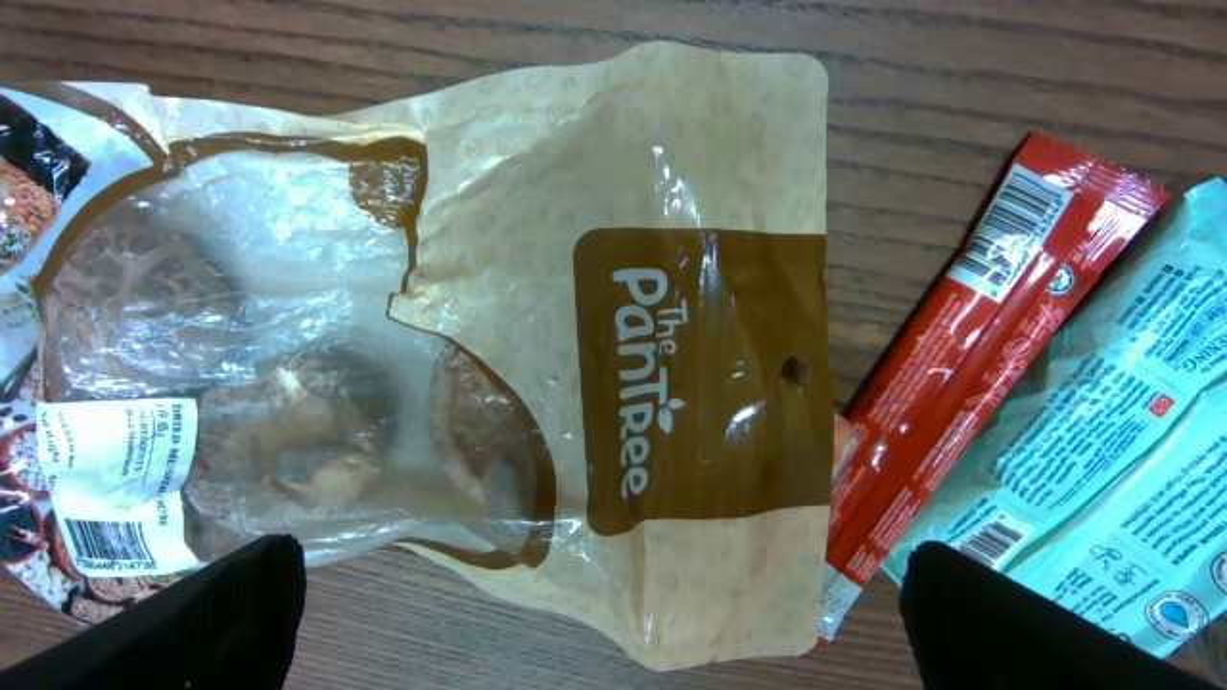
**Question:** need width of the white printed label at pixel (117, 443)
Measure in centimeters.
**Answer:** Approx. 3.2 cm

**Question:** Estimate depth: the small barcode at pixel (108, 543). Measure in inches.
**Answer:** Approx. 6.1 in

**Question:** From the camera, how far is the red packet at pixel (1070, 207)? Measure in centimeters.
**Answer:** Approx. 15.3 cm

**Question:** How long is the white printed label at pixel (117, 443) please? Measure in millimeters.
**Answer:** Approx. 45 mm

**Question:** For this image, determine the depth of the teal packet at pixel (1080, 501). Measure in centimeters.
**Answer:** Approx. 16.0 cm

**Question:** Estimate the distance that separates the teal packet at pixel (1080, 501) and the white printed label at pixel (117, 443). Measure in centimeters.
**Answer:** Approx. 24.5 cm

